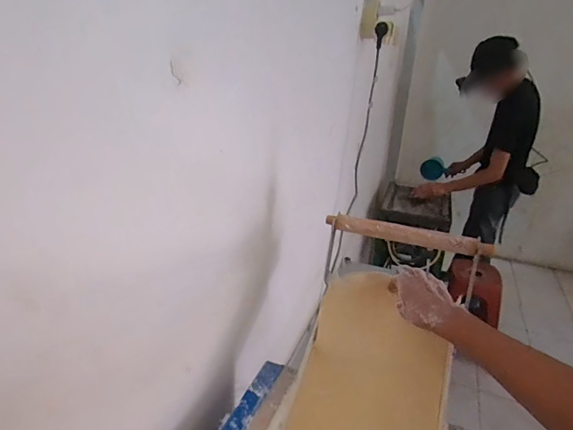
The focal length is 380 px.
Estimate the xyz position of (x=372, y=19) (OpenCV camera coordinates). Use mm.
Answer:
(234, -535, 1055)

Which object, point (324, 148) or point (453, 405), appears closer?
point (324, 148)

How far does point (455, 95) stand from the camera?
2.148 m

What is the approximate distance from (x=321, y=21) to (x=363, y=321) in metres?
0.803

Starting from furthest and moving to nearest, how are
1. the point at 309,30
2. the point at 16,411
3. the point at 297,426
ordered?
the point at 309,30 > the point at 297,426 > the point at 16,411

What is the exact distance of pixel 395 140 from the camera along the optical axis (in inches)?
105.24

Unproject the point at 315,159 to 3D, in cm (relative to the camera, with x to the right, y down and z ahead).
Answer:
(8.7, -16.8, 117.1)

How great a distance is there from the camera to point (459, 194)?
223.7cm

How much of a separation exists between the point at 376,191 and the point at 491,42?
88.5 cm

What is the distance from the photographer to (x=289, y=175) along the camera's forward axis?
115.7 centimetres

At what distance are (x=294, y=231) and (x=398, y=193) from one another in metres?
1.112

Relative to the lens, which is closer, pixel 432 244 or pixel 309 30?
pixel 432 244

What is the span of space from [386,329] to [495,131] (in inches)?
67.64

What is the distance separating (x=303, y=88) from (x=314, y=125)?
0.115m

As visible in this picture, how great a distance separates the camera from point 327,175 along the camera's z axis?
1171 mm

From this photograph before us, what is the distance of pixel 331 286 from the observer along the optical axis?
70.2cm

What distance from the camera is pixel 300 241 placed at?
3.761 ft

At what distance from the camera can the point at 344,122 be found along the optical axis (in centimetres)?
116.9

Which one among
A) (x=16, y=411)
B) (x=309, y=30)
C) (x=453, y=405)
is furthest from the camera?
(x=453, y=405)

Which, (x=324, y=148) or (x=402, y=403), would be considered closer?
(x=402, y=403)

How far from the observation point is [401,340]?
656mm

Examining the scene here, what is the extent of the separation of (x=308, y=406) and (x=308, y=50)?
0.909 m

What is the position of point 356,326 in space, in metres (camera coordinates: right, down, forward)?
(0.121, 0.194, 0.670)
